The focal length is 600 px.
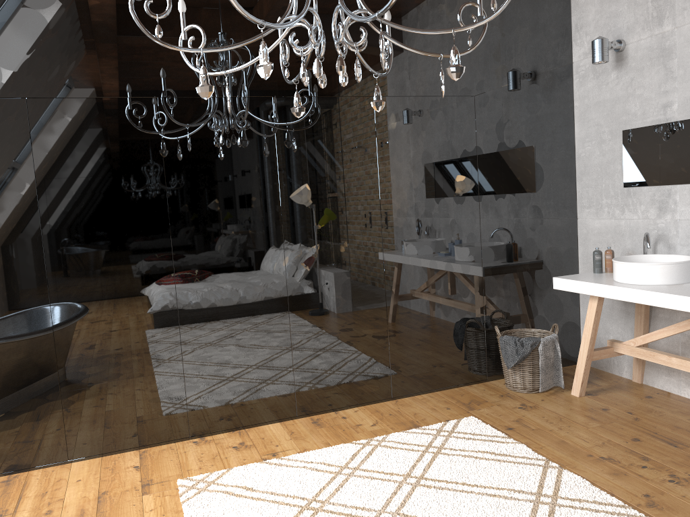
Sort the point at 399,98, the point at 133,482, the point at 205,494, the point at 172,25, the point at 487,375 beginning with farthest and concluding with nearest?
the point at 487,375, the point at 399,98, the point at 172,25, the point at 133,482, the point at 205,494

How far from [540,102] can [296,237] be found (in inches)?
80.1

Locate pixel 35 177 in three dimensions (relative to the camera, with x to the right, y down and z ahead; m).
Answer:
(-1.65, -0.43, 3.18)

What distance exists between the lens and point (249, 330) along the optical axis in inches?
143

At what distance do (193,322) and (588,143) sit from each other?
2980 mm

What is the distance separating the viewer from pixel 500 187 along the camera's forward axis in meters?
4.19

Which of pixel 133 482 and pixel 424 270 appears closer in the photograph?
pixel 133 482

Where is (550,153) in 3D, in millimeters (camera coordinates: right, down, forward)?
(1486, -756, 4314)

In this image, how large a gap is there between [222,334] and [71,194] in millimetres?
1149

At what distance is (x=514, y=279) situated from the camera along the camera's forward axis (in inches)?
168

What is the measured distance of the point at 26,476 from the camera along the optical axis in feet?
10.5

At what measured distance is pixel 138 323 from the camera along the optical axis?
3.41 meters

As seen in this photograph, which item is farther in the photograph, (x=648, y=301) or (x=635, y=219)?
(x=635, y=219)

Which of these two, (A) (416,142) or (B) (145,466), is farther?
(A) (416,142)

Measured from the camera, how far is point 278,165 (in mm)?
3626

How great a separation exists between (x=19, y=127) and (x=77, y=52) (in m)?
0.50

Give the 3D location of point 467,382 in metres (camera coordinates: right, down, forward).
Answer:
(0.86, 0.87, 4.20)

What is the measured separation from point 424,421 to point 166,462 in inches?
58.8

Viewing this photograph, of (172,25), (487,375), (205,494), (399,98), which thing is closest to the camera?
(205,494)

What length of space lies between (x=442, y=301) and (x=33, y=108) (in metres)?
2.72

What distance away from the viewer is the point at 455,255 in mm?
4098

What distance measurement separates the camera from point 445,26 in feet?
13.0

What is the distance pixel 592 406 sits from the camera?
3655mm
